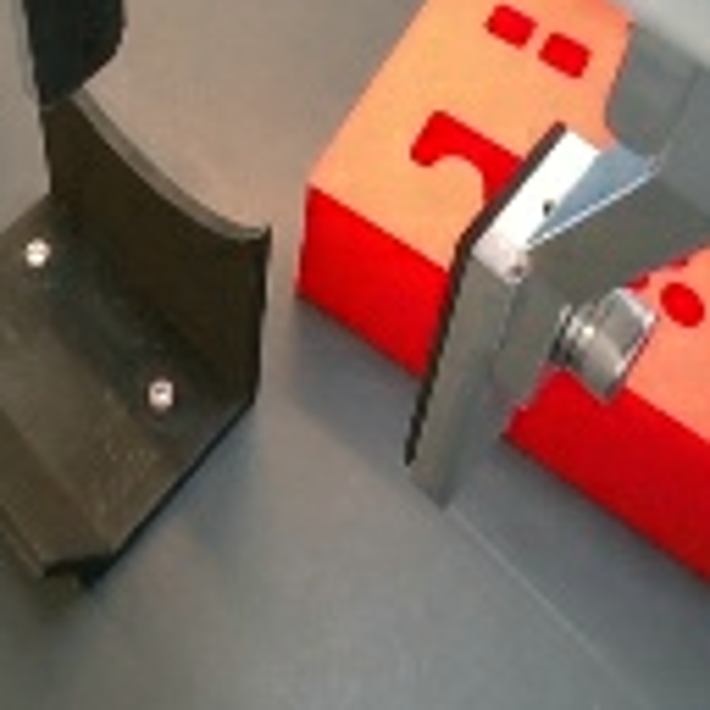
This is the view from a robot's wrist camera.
How far into the scene is the point at (124, 102), counting from the camera? Roughly is fine.
About 41 cm.

How far into the scene is the point at (540, 701), counting from the camera? Roughly is fine.
About 31 cm.

How far into the scene is the point at (169, 130), counting from the camera? Roughly is fine.
About 40 cm.

How far into the scene is the point at (24, 102), counting from the camera? Roughly is fine.
About 40 cm.

How far into the scene is the point at (269, 213), counting from the camera? Roughly is fine.
About 39 cm.

